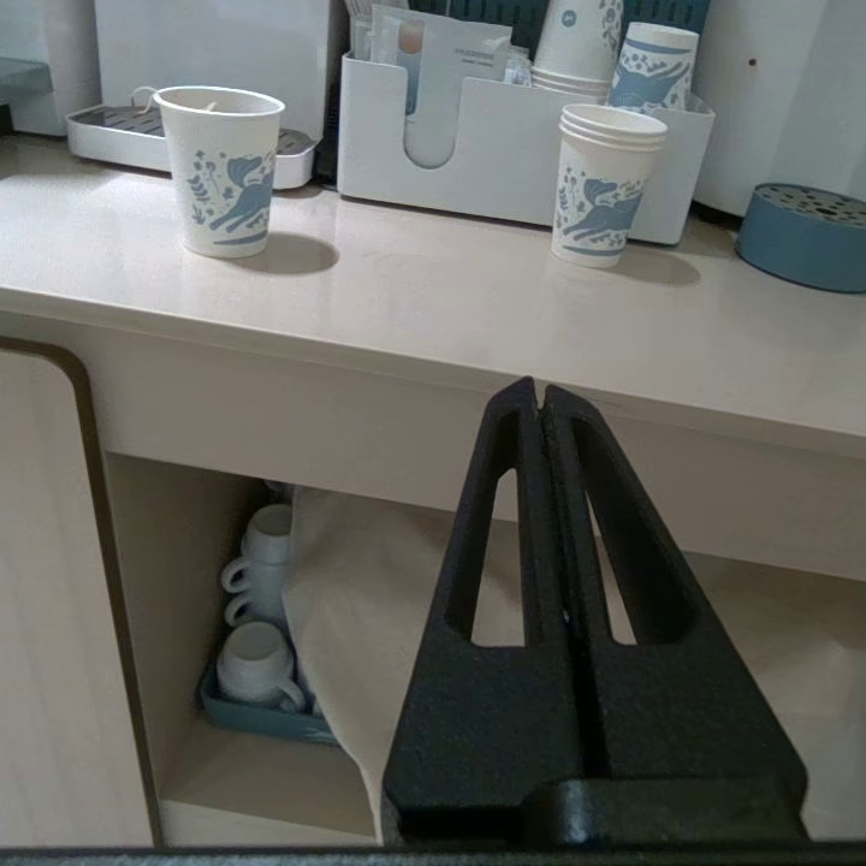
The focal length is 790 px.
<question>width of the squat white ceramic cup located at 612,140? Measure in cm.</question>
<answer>Probably around 6.1 centimeters.</answer>
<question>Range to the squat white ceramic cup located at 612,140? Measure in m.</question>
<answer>Looks like 0.529 meters.</answer>
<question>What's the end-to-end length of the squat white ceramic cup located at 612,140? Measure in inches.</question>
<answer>Roughly 4.4 inches at its longest.</answer>
